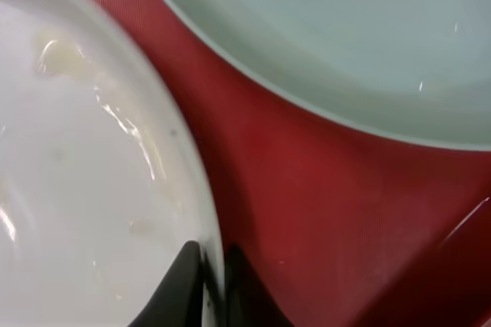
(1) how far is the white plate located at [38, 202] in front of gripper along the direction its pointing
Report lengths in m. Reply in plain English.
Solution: Depth-wise, along the approach, the white plate located at [38, 202] lies in front of the fingers by 0.011 m.
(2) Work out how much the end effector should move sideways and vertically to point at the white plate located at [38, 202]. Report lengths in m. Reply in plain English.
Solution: The alignment correction needed for the white plate located at [38, 202] in the gripper frame is 0.050 m to the left and 0.010 m up.
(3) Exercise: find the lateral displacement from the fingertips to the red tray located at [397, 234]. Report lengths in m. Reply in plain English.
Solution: The left/right gap between the gripper fingers and the red tray measures 0.051 m to the right.
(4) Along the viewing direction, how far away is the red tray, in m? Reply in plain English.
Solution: Judging by eye, the red tray is 0.098 m from the camera.
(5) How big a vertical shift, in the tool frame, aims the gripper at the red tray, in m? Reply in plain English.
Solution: In the end effector frame, the vertical misalignment between the approach axis and the red tray is 0.004 m up.
